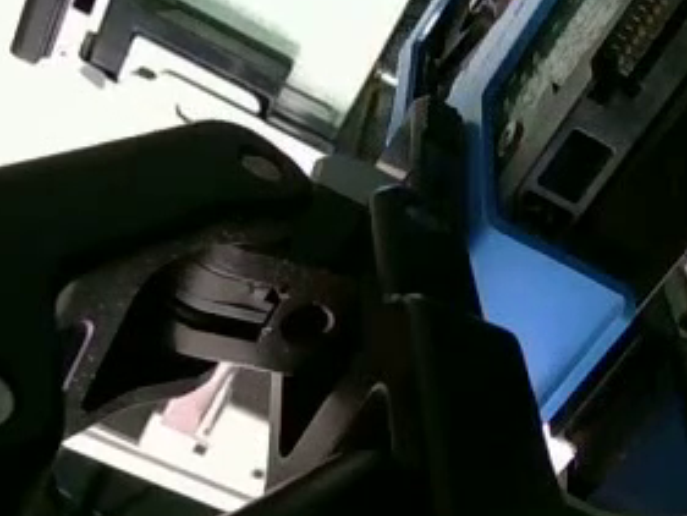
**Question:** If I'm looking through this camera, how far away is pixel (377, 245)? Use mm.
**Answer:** 111 mm.

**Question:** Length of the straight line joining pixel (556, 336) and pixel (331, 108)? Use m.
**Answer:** 0.197 m.

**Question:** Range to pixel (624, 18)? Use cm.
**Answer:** 12.1 cm.

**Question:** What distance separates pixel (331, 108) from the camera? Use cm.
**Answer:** 31.8 cm.

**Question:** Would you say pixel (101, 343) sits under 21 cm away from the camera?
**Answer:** Yes.

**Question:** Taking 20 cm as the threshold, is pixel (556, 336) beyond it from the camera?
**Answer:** No.

